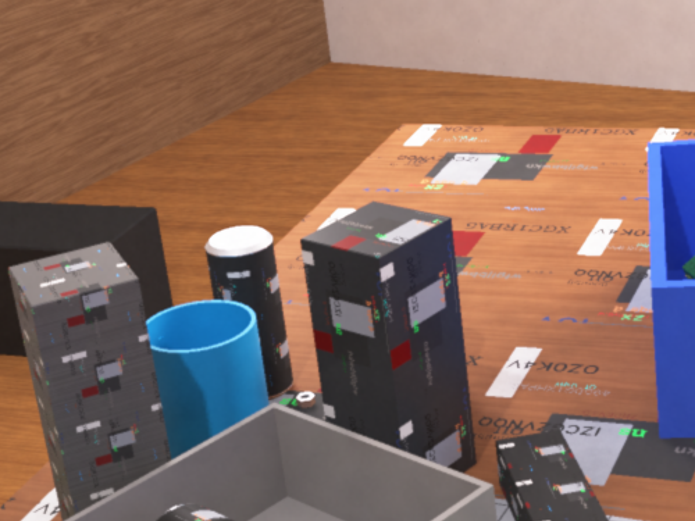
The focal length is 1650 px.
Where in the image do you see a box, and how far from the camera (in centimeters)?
[91, 373], 106.8 centimeters

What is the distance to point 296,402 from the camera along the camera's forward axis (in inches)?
51.58

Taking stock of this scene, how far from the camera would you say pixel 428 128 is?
1898 millimetres

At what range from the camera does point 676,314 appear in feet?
3.79

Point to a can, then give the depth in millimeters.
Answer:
(257, 289), 1284 millimeters

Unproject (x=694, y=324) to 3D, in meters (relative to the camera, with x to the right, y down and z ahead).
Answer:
(0.243, 0.045, 1.157)

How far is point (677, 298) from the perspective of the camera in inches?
45.30

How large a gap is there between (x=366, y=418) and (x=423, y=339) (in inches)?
2.74

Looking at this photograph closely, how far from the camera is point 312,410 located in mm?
1300

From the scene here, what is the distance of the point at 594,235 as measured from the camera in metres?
1.55

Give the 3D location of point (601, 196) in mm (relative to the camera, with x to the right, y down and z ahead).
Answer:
(253, -64, 1642)

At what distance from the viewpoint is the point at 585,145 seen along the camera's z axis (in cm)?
178.4

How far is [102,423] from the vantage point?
1.08 metres
